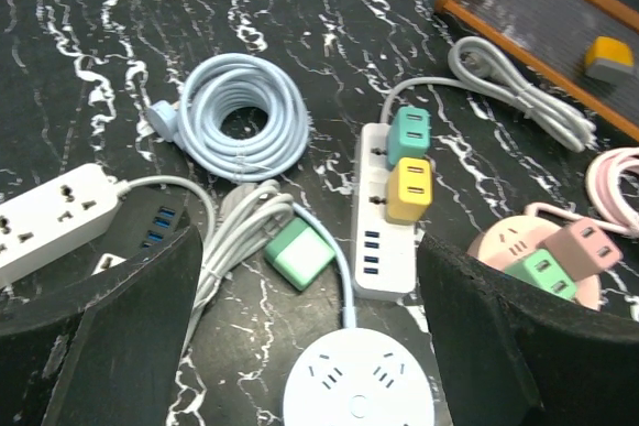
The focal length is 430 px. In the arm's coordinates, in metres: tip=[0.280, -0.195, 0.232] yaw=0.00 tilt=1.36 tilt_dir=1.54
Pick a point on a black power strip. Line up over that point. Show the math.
Black power strip: pixel (150, 214)
Going straight down, the gripper lands at: (274, 340)
Gap right in the picture ≈ -0.104 m
Gap up in the picture ≈ 0.088 m
Picture right, in the arm's axes = (cos(yaw), sin(yaw)) = (cos(0.00), sin(0.00)) = (1.000, 0.000)
Picture up, in the arm's axes = (-sin(yaw), cos(yaw)) = (0.000, 1.000)
Move = gap right · picture right + gap up · picture up = -0.104 · (1.000, 0.000) + 0.088 · (0.000, 1.000) = (-0.104, 0.088) m
Target = tip + move = (0.280, -0.195) + (-0.104, 0.088) = (0.176, -0.107) m
Length of the move = √((-0.104)² + 0.088²) = 0.136 m
Lined up to begin with (within 0.02 m)? 0.136 ≥ 0.02, so no
